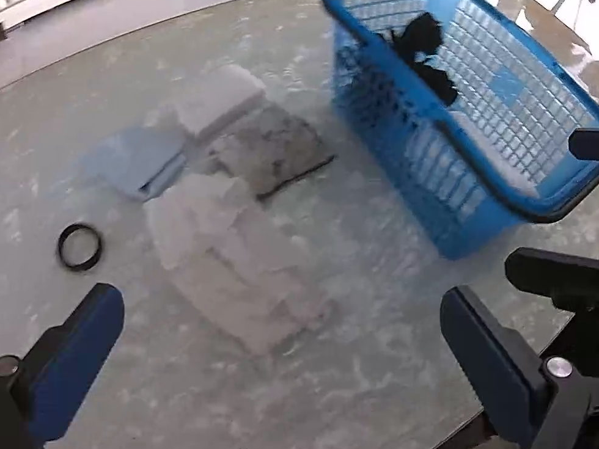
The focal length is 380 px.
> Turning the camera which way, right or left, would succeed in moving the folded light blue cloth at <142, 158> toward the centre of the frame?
left
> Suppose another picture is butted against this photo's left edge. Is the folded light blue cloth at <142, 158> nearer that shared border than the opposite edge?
yes
